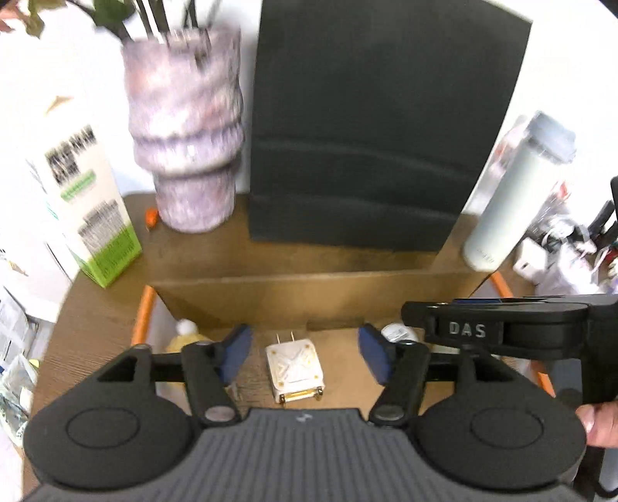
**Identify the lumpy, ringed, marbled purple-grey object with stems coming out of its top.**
A vase

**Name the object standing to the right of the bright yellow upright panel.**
The panel is black; a pale bottle stands there.

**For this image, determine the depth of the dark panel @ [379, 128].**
roughly 0.248 m

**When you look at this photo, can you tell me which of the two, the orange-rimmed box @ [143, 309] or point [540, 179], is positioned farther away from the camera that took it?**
point [540, 179]

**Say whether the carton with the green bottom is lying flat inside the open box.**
No, it's standing outside the box.

